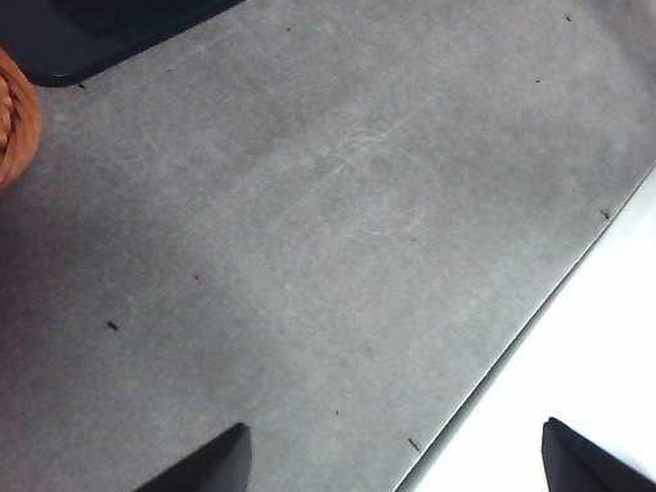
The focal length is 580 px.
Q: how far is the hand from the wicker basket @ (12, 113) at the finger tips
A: 193 millimeters
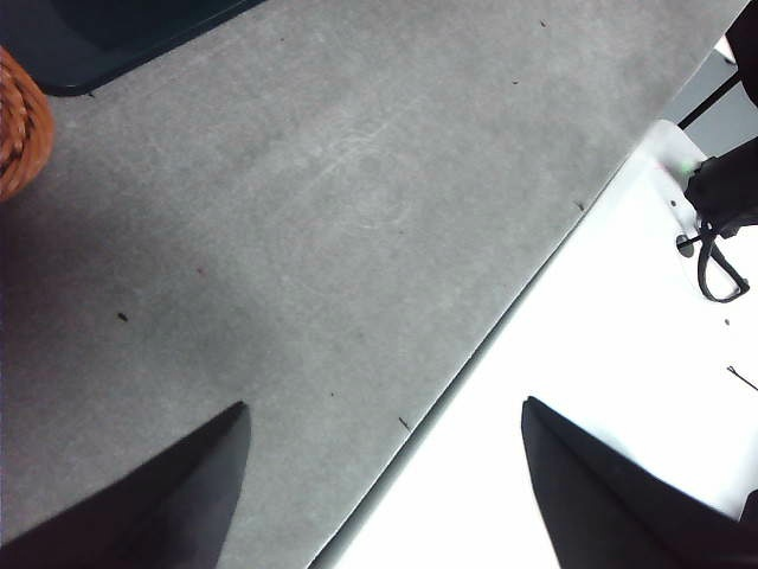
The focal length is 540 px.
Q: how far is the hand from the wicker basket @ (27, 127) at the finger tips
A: 192 millimeters
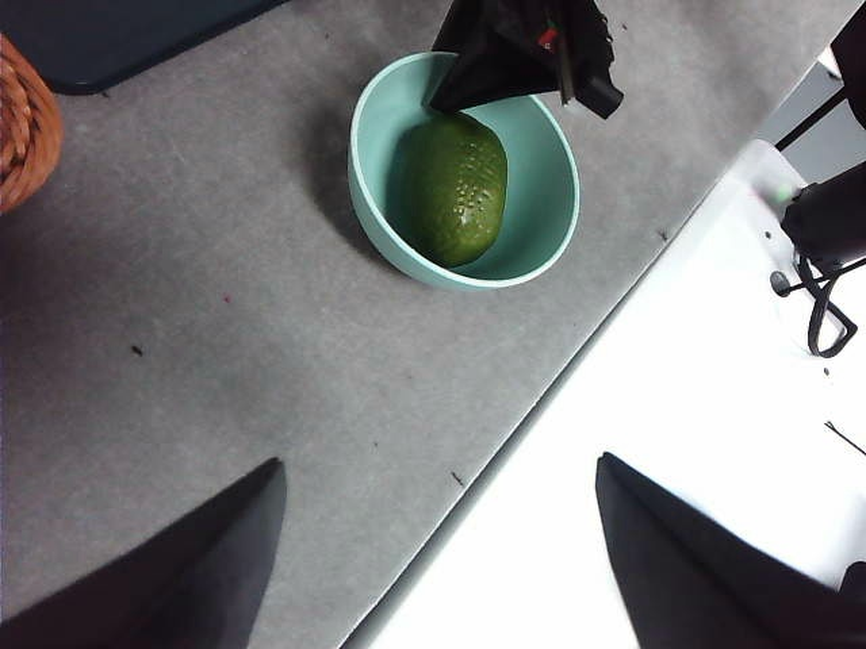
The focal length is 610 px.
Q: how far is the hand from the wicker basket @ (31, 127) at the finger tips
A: 193 millimeters
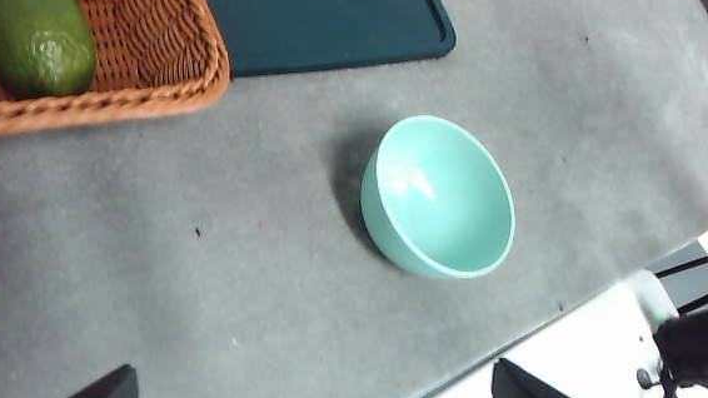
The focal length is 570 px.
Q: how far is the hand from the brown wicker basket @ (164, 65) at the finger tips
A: 283 millimeters
